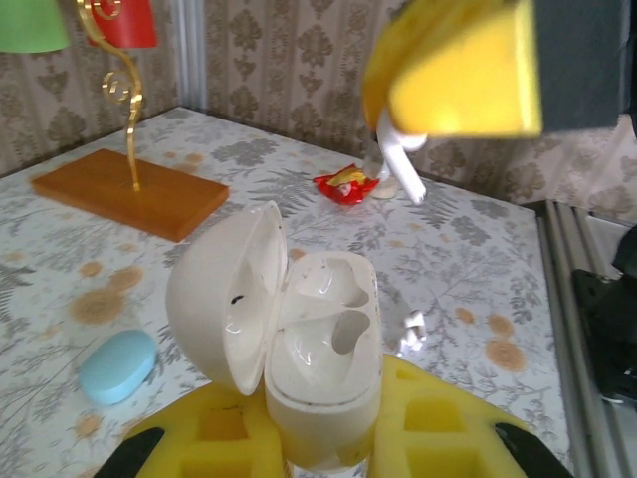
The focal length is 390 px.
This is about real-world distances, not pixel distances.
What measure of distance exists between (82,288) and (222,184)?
0.224 meters

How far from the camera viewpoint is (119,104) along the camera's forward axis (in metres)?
0.673

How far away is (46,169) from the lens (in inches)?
21.21

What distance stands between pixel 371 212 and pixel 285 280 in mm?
492

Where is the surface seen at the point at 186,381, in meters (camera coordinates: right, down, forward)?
(-0.111, 0.117, 0.317)

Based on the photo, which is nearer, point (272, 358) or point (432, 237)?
point (272, 358)

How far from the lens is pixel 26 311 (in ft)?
1.146

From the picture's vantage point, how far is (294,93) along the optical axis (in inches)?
29.59

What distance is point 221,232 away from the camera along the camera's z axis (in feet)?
0.233

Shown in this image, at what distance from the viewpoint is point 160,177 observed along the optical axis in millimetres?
533

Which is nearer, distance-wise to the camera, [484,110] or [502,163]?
[484,110]

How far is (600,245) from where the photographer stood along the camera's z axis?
580mm

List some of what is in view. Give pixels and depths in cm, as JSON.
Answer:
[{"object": "table", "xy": [478, 250], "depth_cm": 52.8}, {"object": "open charging case", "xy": [300, 340], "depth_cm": 7.0}, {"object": "white earbud", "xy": [400, 164], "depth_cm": 11.6}, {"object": "blue oval case", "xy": [117, 363], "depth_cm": 29.4}]

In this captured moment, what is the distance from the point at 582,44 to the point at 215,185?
1.599 feet

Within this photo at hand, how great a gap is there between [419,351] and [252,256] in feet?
1.106

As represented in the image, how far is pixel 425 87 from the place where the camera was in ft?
0.327

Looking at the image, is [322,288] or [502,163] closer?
[322,288]

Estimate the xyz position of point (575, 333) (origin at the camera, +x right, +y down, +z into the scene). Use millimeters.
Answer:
(280, 103, 424)
